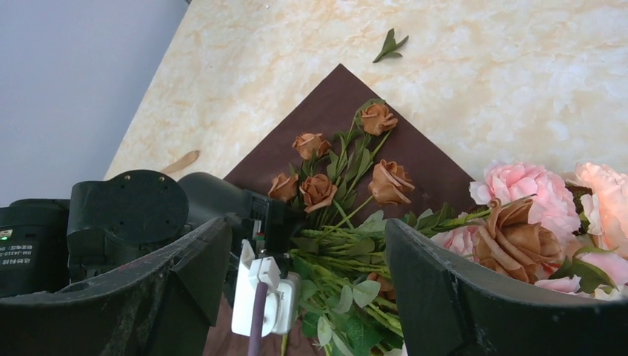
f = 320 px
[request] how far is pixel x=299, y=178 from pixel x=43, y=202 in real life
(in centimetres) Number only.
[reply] 28.0
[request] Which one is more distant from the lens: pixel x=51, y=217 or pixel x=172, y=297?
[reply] pixel x=51, y=217
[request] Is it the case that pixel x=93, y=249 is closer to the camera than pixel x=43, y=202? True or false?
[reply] True.
